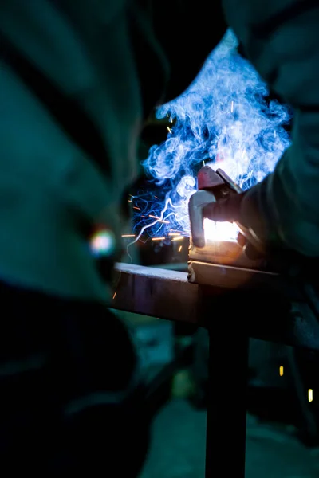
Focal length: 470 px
(1) How much jaw opening does the metal post require? Reply in plain English.
Solution: Edge to edge, the metal post spans 7.6 centimetres.
